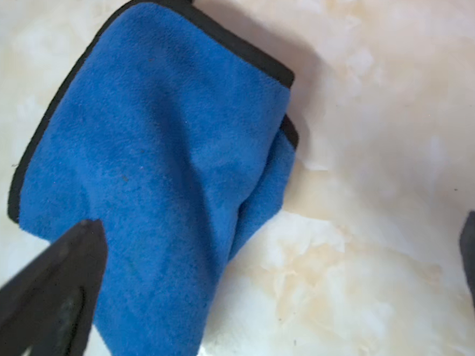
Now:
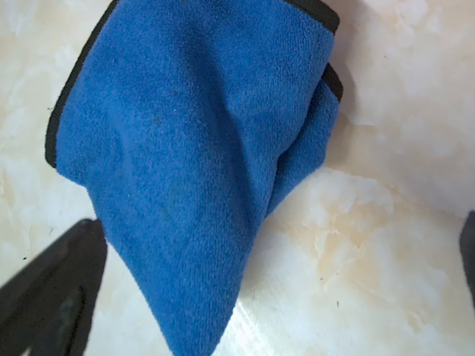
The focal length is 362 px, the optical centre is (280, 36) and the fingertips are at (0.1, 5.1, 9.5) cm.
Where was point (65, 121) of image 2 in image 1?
[31, 178]
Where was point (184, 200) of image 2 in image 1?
[150, 254]
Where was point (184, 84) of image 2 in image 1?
[151, 141]
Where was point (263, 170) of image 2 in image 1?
[224, 219]
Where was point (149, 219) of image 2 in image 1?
[115, 274]
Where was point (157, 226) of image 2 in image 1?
[123, 280]
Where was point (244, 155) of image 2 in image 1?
[207, 206]
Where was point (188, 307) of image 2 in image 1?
out of view
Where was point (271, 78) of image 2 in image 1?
[232, 133]
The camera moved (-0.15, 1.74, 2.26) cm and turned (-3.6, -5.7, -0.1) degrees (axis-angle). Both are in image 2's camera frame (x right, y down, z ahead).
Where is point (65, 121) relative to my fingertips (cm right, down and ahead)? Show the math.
Match in image 1: (31, 178)
Lens distortion: small, but non-square pixels can throw off triangulation
Depth ≈ 19.4 cm
Right of the camera ≈ -11.5 cm
Down from the camera ≈ 4.3 cm
Offset = (right, down, depth) - fingertips = (-11.5, 4.3, 19.4) - (0.1, 5.1, 9.5) = (-11.6, -0.8, 9.9) cm
Between the fingers? no
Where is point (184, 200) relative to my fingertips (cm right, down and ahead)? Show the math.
Match in image 1: (150, 254)
Lens distortion: small, but non-square pixels can throw off triangulation
Depth ≈ 15.9 cm
Right of the camera ≈ -4.2 cm
Down from the camera ≈ 6.7 cm
Offset = (right, down, depth) - fingertips = (-4.2, 6.7, 15.9) - (0.1, 5.1, 9.5) = (-4.3, 1.6, 6.4) cm
Between the fingers? no
